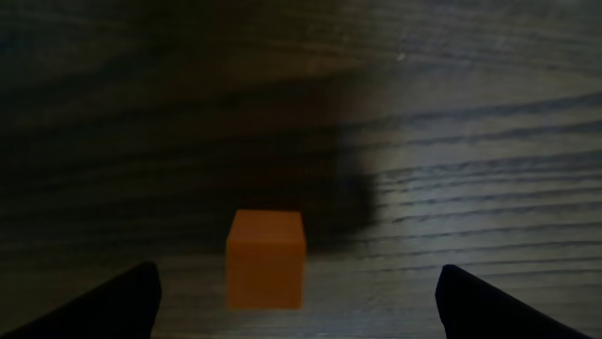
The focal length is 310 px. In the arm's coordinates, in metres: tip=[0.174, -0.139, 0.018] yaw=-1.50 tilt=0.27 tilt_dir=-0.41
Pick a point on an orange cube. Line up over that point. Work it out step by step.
Orange cube: at (266, 238)
Where the gripper would land: (295, 283)
Error right in the picture: about -0.008 m
Error up in the picture: about 0.014 m
Picture right, in the arm's axes = (cos(yaw), sin(yaw)) = (cos(-1.50), sin(-1.50)) = (0.071, -0.997)
Picture up, in the arm's axes = (-sin(yaw), cos(yaw)) = (0.997, 0.071)
Move = error right * picture right + error up * picture up = -0.008 * (0.071, -0.997) + 0.014 * (0.997, 0.071) = (0.013, 0.009) m
New position = tip + move = (0.174, -0.139) + (0.013, 0.009) = (0.187, -0.130) m
Distance to move = sqrt(0.013^2 + 0.009^2) = 0.016 m
Lined up to begin with (within 0.02 m)? 0.016 < 0.02, so yes
